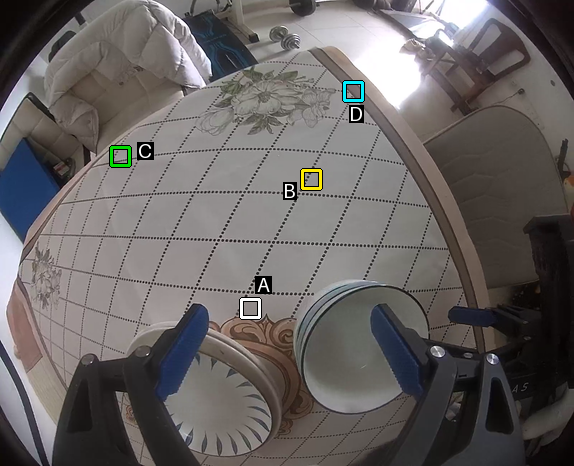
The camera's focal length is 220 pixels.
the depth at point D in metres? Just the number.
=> 0.264
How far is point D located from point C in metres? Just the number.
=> 0.370
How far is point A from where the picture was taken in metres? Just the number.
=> 0.240
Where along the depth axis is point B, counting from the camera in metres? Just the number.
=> 0.252
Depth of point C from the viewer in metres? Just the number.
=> 0.243
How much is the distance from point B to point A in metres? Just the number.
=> 0.166
